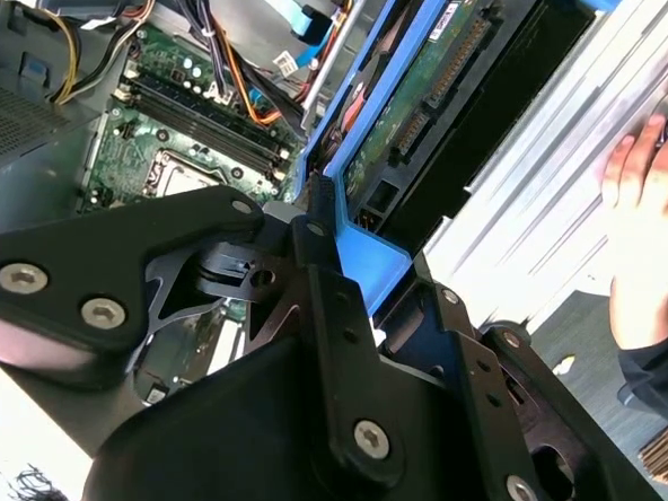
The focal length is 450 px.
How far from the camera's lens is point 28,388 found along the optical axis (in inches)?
2.40

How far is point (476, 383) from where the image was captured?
8.8 cm

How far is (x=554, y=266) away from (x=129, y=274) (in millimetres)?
507

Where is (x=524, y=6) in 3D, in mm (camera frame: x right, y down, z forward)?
(46, -60, 109)

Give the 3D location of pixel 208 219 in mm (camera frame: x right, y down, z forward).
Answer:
(-27, -7, 97)

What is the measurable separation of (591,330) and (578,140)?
1389 millimetres

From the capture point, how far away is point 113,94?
0.392 metres

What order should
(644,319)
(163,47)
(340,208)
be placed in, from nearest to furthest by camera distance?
1. (340,208)
2. (163,47)
3. (644,319)

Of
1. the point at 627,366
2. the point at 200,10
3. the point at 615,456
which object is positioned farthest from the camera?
the point at 627,366

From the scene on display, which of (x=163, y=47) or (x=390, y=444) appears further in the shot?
(x=163, y=47)

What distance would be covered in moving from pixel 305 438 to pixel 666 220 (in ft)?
1.496

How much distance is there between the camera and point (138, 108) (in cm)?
38.7

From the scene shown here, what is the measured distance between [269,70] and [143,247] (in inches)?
12.29

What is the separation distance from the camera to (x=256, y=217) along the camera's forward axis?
0.348ft

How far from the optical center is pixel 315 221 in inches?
4.66

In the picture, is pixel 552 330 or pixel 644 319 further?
pixel 552 330

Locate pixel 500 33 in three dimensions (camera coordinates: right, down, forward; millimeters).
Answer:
(42, -54, 112)

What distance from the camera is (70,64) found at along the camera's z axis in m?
0.349

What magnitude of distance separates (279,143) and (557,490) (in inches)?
13.94

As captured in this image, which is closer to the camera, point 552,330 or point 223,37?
point 223,37

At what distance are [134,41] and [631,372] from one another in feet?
2.367

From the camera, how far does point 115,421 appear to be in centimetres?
6.3

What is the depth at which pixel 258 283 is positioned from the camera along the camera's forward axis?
10.8 centimetres
